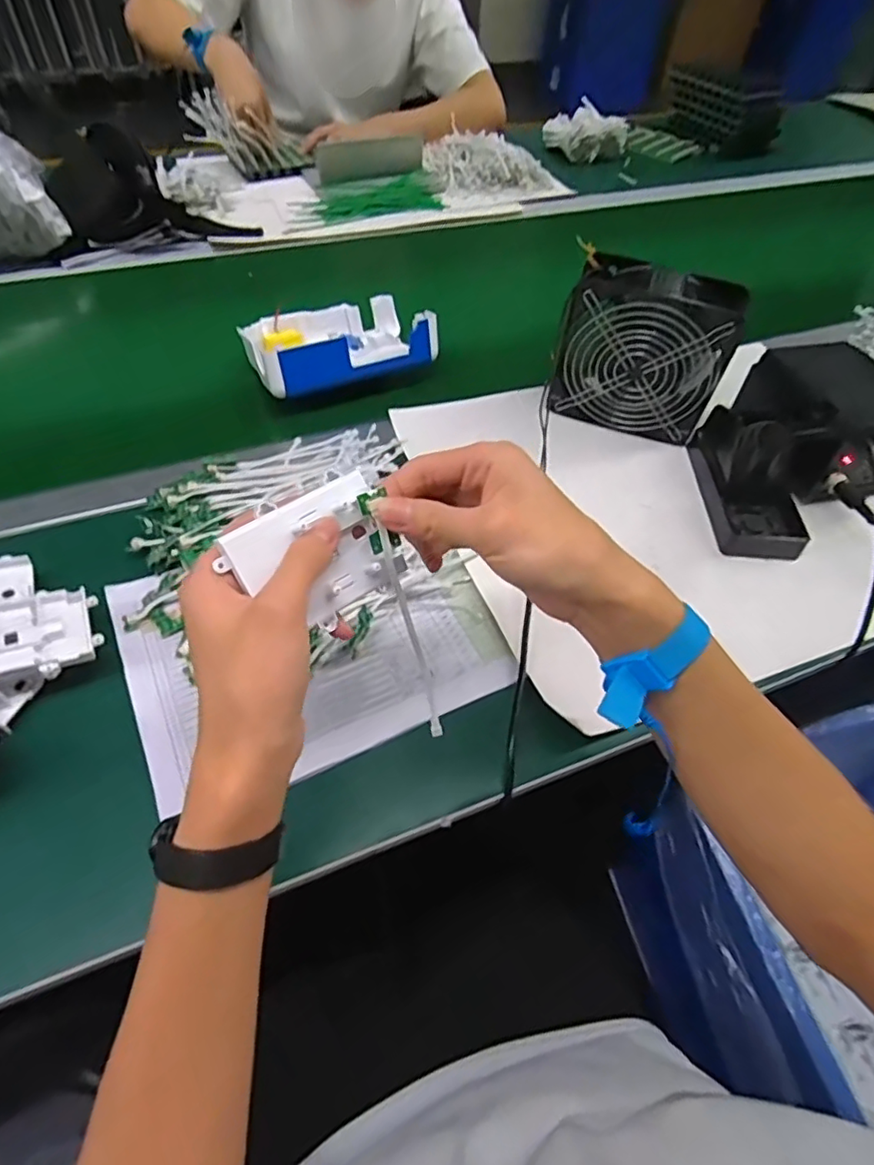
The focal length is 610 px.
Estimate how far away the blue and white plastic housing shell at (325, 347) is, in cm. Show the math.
Edge pixels: (250, 364), (437, 320)
True size ≈ 20.9 cm
Size in the image = √((437 - 250)² + (364 - 320)²) = 192 px
Depth = focal length · true size / size in the image = 610 · 20.9 / 192 = 66.4 cm
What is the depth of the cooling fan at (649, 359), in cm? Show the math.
Edge pixels: (567, 302), (740, 343)
True size ≈ 17.7 cm
Size in the image = √((740 - 567)² + (343 - 302)²) = 178 px
Depth = focal length · true size / size in the image = 610 · 17.7 / 178 = 60.7 cm
